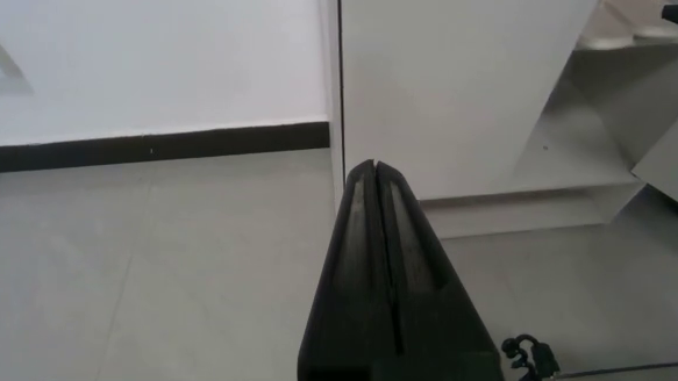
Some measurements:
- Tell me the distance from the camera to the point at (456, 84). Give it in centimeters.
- 39.2 cm
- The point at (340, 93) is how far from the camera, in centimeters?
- 38.7 cm
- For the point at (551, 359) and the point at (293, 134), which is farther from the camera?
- the point at (293, 134)
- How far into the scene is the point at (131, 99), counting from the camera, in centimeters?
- 65.9 cm
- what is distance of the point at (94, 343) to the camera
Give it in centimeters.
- 55.8 cm
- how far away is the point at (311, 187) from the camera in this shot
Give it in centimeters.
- 71.5 cm
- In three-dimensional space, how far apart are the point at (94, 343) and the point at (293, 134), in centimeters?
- 46.5 cm
